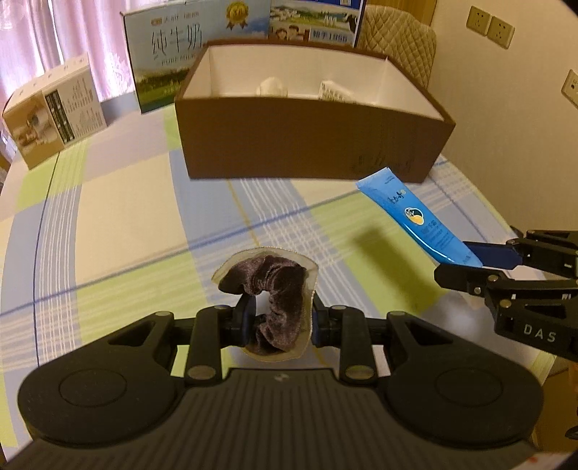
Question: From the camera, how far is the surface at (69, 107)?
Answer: 31.4 cm

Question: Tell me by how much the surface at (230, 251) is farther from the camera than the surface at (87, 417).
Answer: 24.9 cm

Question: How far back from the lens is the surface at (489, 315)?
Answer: 25.2 cm

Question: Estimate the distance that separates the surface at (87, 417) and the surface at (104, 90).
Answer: 156.0 cm

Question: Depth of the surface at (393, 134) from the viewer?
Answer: 29.5 cm

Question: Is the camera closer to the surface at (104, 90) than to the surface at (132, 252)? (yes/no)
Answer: no

